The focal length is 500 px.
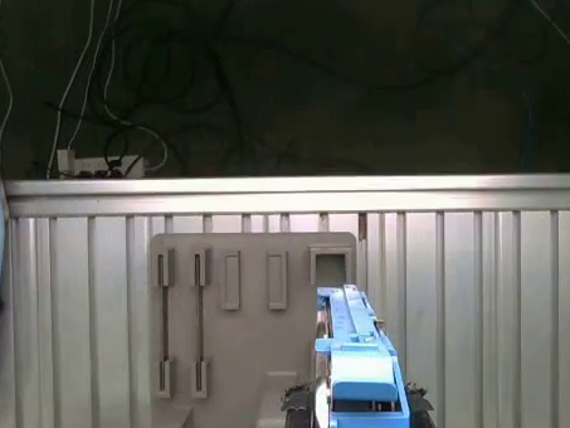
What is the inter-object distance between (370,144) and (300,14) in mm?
397

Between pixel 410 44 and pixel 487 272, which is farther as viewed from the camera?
pixel 410 44

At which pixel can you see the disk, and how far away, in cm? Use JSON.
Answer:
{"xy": [361, 385], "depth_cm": 13.2}

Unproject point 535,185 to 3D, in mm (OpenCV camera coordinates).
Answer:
(260, -29, 499)

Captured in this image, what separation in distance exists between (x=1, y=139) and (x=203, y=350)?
118.1 centimetres

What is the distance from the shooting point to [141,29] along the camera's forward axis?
1373 millimetres

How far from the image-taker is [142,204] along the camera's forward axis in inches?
20.51

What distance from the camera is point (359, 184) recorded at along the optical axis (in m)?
0.510

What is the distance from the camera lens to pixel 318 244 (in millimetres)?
504

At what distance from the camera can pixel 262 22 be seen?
1345 mm

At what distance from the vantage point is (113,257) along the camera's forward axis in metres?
0.522

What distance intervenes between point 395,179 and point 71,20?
122.9 cm

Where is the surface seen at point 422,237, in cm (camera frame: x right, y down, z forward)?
(14.2, 2.4, 50.7)

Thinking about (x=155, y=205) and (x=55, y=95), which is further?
(x=55, y=95)

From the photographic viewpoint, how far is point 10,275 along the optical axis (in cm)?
52.6

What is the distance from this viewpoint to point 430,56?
1326mm

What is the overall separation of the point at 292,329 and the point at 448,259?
176 millimetres
